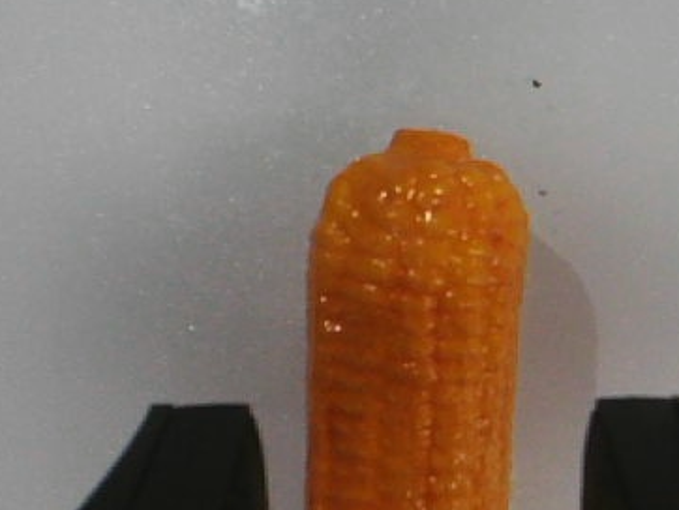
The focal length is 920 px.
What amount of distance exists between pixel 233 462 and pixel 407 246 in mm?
86

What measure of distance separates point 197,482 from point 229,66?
0.525ft

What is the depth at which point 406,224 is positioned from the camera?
7.12 inches

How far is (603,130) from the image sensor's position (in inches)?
8.52

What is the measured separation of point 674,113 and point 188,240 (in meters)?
0.12

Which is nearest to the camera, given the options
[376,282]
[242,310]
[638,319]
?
[376,282]

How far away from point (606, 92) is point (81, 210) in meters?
0.14

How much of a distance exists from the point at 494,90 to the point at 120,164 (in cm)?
9.8

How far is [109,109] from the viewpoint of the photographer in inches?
9.67

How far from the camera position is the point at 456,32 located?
226mm

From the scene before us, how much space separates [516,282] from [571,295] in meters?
0.04

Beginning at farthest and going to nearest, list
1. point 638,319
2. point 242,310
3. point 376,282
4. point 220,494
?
point 242,310 → point 638,319 → point 376,282 → point 220,494

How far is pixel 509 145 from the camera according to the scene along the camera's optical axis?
22.1cm

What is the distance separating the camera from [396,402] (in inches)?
7.02

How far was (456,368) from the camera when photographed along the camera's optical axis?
0.583 ft

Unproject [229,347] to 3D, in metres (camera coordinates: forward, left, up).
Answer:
(0.232, 0.027, -0.023)

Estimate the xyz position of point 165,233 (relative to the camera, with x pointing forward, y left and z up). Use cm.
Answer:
(23.9, 4.4, 0.6)

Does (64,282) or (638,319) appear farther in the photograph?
(64,282)

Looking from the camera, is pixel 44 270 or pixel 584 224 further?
pixel 44 270

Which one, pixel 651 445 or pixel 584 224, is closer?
pixel 651 445

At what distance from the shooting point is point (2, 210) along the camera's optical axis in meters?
0.25

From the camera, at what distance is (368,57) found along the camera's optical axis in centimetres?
23.1

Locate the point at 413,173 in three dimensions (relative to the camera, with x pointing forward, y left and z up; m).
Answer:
(0.184, -0.015, 0.016)
